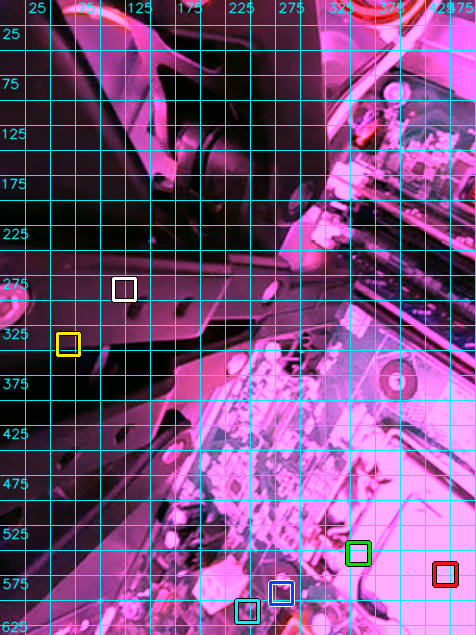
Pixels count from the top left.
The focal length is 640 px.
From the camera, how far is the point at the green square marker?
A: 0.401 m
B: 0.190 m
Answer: B
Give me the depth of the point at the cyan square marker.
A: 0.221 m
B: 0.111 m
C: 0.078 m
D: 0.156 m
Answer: A
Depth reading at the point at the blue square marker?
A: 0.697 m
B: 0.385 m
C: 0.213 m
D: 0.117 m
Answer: C
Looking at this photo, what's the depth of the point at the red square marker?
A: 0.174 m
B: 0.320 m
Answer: A
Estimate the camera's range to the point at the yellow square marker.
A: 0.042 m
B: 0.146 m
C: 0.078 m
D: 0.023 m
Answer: C
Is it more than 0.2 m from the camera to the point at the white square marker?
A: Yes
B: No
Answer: B
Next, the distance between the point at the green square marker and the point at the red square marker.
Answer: 0.026 m.
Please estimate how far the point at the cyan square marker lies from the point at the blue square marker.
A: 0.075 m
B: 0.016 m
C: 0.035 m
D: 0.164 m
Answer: B
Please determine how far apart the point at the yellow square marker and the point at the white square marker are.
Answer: 0.009 m.
